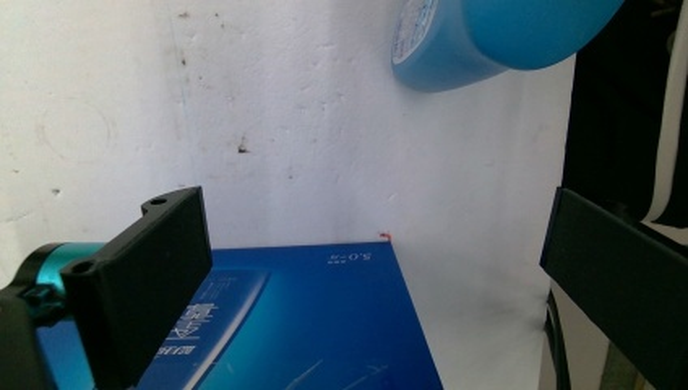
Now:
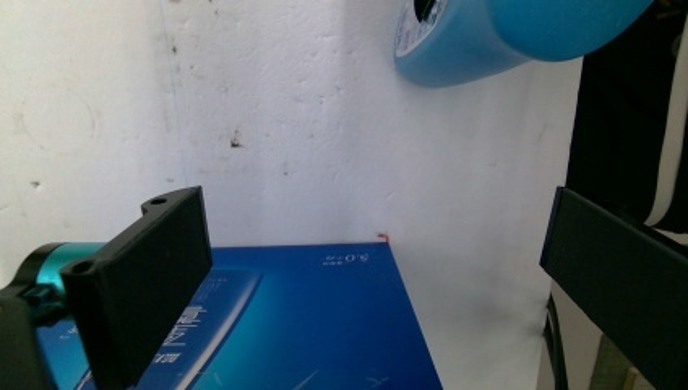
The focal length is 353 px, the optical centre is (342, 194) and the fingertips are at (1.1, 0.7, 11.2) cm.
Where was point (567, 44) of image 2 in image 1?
[541, 53]
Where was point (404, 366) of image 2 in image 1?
[403, 356]
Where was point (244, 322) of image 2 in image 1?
[253, 317]
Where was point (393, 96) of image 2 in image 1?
[392, 101]
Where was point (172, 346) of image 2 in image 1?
[188, 340]
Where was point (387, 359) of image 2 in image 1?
[386, 350]
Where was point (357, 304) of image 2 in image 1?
[360, 300]
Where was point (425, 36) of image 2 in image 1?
[417, 45]
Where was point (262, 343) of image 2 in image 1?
[270, 336]
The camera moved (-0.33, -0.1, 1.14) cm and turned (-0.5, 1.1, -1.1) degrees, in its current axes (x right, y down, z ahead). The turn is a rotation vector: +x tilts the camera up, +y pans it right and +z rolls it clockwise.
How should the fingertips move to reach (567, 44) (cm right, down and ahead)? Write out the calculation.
Same point in image 1: (541, 53)
Lens distortion: small
With the camera's turn undone = (541, 53) rotated by (0.5, -1.1, 1.1) degrees = (535, 55)
Parallax in x = 535 − 567 = -32 px
Pixels from centre = 535 − 342 = 193 px
Depth = (focal length × move right − pixels from centre × move ahead) / parallax = (353 × (-0.33) − 193 × 1.14) / (-32) = (-116.49 − 220.02) / (-32) = -336.51 / (-32) = 10.5 cm
Right of the camera = (x − centre x) × depth / focal length = (567 − 342) × 10.5 / 353 = 6.7 cm
Down from the camera = (y − centre y) × depth / focal length = (44 − 194) × 10.5 / 353 = -4.5 cm
From the fingertips = (right, down, depth) − fingertips = (6.7, -4.5, 10.5) − (1.1, 0.7, 11.2) = (5.6, -5.2, -0.7) cm
Between the fingers? no
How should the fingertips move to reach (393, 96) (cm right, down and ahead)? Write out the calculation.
Same point in image 1: (392, 101)
Lens distortion: small
With the camera's turn undone = (392, 101) rotated by (0.5, -1.1, 1.1) degrees = (387, 99)
Parallax in x = 387 − 393 = -6 px, too small to triangulate
Depth by eye ≈ 25.4 cm
Right of the camera = (x − centre x) × depth / focal length = (393 − 342) × 25.4 / 353 = 3.7 cm
Down from the camera = (y − centre y) × depth / focal length = (96 − 194) × 25.4 / 353 = -7.1 cm
From the fingertips = (right, down, depth) − fingertips = (3.7, -7.1, 25.4) − (1.1, 0.7, 11.2) = (2.6, -7.8, 14.2) cm
Between the fingers? no
